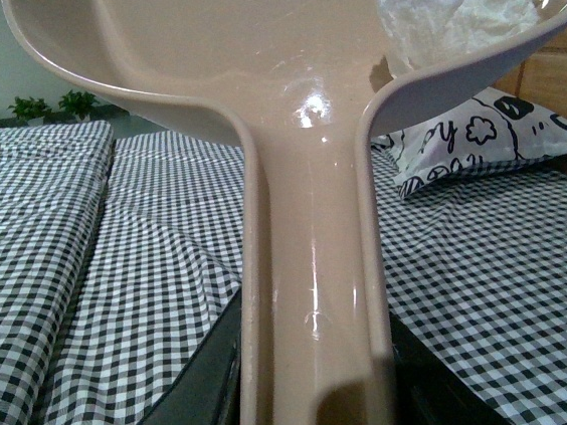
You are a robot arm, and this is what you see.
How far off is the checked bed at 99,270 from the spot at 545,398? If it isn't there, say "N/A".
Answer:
About 25.7 inches.
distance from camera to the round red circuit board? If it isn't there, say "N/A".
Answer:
N/A
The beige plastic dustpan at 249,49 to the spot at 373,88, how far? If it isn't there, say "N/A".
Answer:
About 2.3 inches.
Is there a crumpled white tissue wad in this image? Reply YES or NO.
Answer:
YES.
